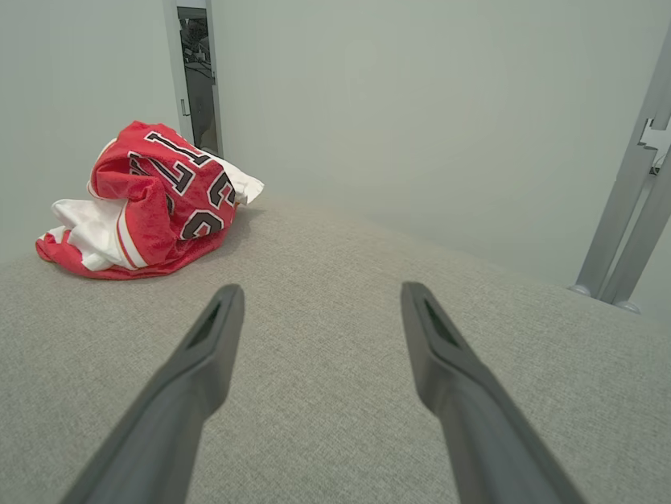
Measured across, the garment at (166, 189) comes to 129 mm.
